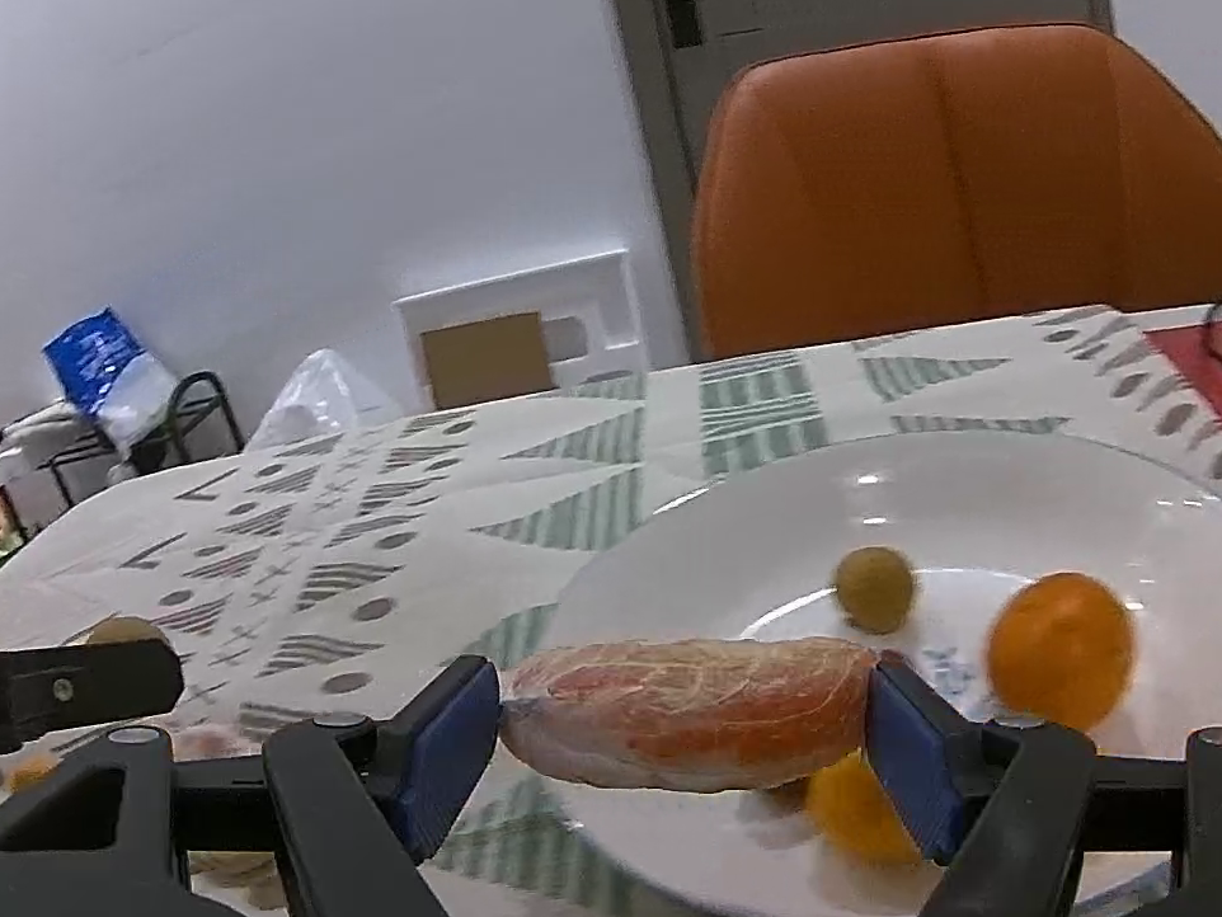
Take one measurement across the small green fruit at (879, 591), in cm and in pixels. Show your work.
Actual size ≈ 2.6 cm
Endpoints: (831, 581), (915, 599)
Size in the image = √((915 − 831)² + (599 − 581)²) = 86 px
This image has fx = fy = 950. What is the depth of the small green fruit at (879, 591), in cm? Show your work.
Distance from the camera = focal length × actual size / size in the image = 950 × 2.6 / 86 = 28.7 cm
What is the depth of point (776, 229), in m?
0.69
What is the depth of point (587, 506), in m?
0.40
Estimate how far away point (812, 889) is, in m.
0.20
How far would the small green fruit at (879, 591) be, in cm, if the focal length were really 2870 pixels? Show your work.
Distance from the camera = focal length × actual size / size in the image = 2870 × 2.6 / 86 = 86.8 cm
